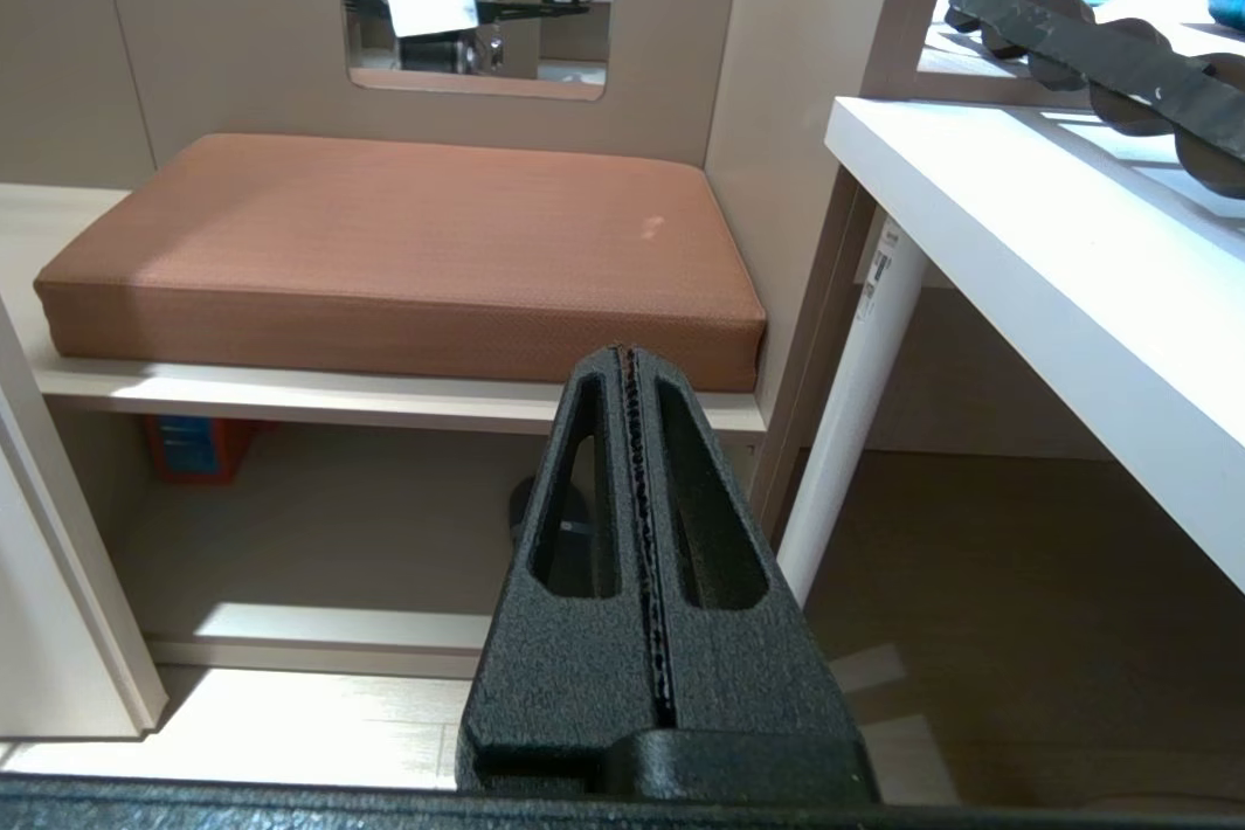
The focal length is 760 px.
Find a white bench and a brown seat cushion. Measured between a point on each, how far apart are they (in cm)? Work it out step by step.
White bench: at (1062, 292), depth ≈ 30.1 cm
Brown seat cushion: at (407, 247), depth ≈ 75.6 cm
Offset in the image plane ≈ 36.7 cm
Depth offset = 75.6 − 30.1 = 45.5 cm
Total distance = √(offset in the image plane² + depth offset²) = √(36.7² + 45.5²) = 58.5 cm
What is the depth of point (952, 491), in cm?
123.6
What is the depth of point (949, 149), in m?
0.44
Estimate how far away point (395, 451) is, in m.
1.15
